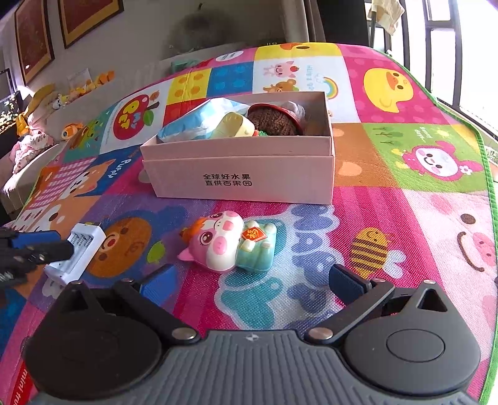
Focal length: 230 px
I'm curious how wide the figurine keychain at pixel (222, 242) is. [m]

Just about 0.043 m.

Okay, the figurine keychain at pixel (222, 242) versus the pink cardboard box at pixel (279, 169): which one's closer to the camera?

It looks like the figurine keychain is nearer.

